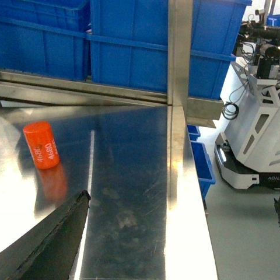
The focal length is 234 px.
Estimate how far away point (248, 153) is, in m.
1.498
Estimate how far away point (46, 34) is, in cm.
77.0
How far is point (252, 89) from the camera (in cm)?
147.8
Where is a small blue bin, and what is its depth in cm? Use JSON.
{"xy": [202, 168], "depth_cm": 120.2}
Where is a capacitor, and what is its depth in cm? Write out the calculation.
Location: (42, 145)
Opposite edges: (34, 121), (48, 169)
Size in the image = sqrt((48 - 34)**2 + (169 - 121)**2) = 50 px
Physical size ~ 9.4 cm
Distance from the camera = focal length * physical size / size in the image = 234 * 9.4 / 50 = 44.0 cm
